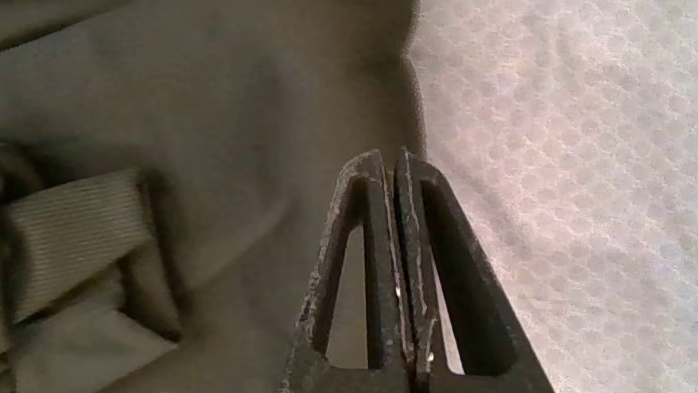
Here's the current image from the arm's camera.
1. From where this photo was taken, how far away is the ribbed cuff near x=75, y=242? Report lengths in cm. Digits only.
21.2
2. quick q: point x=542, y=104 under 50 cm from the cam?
yes
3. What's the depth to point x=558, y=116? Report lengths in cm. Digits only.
23.6
